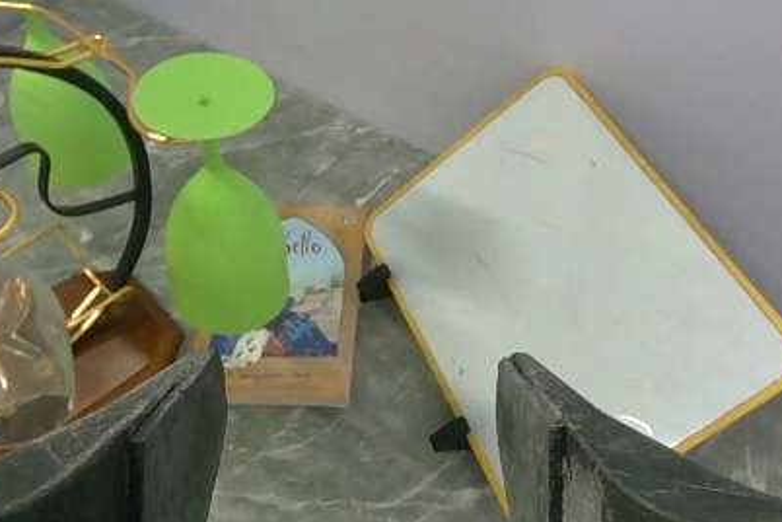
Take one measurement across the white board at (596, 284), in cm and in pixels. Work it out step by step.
True size ~ 20.8 cm
Opposite edges: (451, 401), (687, 213)
Apparent size = sqrt((687 - 451)**2 + (401 - 213)**2) = 302 px
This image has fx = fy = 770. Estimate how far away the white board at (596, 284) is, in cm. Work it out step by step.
Distance from the camera = focal length * true size / apparent size = 770 * 20.8 / 302 = 53.0 cm
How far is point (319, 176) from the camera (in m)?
0.73
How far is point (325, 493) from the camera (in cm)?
54.0
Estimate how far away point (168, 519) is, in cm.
10.7
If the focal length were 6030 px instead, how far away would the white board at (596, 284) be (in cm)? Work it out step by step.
Distance from the camera = focal length * true size / apparent size = 6030 * 20.8 / 302 = 415.3 cm
